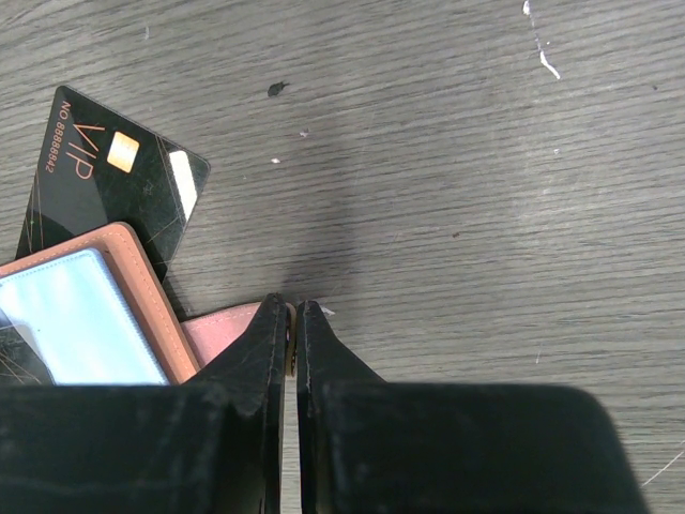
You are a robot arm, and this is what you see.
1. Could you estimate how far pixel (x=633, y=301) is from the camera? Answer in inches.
5.7 in
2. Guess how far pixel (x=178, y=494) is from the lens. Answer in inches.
1.2 in
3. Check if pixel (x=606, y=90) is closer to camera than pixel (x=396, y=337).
Yep
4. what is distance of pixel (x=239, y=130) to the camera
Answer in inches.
5.4 in
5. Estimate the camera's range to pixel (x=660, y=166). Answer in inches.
5.2 in
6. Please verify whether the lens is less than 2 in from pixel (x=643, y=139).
Nope
